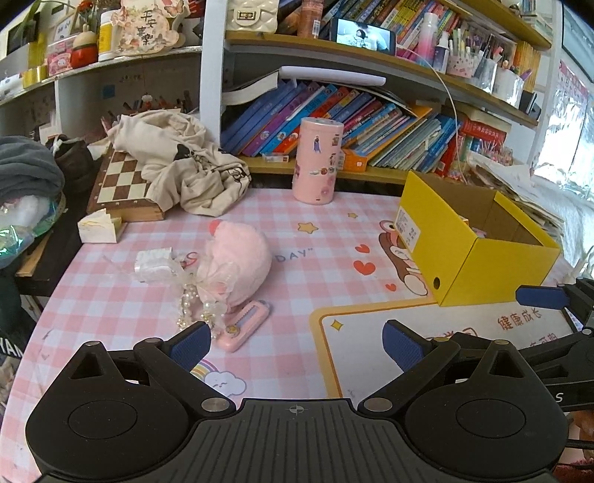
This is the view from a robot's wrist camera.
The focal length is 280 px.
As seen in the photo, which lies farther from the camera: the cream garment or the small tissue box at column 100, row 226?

the cream garment

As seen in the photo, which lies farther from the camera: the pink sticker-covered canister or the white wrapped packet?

the pink sticker-covered canister

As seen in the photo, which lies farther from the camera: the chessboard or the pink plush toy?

the chessboard

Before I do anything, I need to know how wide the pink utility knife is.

0.030 m

